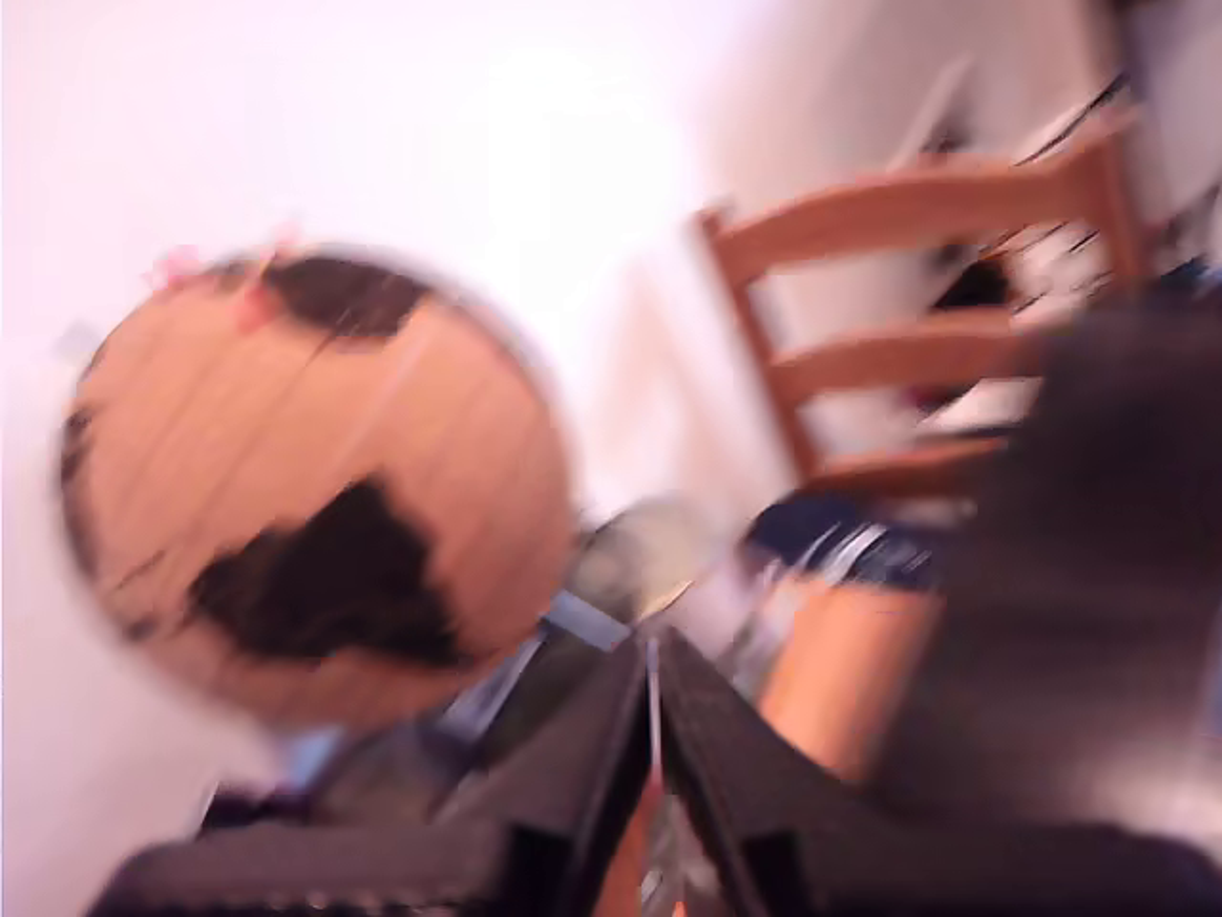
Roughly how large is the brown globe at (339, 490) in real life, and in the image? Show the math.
True span ≈ 22.4 cm
Edges: (66, 515), (566, 470)
Apparent span = √((566 - 66)² + (515 - 470)²) = 502 px
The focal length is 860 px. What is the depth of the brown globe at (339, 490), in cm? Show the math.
Depth = focal length × true span / apparent span = 860 × 22.4 / 502 = 38.4 cm
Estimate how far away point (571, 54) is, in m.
0.764
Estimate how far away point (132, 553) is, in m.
0.347
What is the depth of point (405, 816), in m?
0.527
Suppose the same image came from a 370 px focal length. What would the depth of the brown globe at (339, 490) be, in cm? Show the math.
Depth = focal length × true span / apparent span = 370 × 22.4 / 502 = 16.5 cm
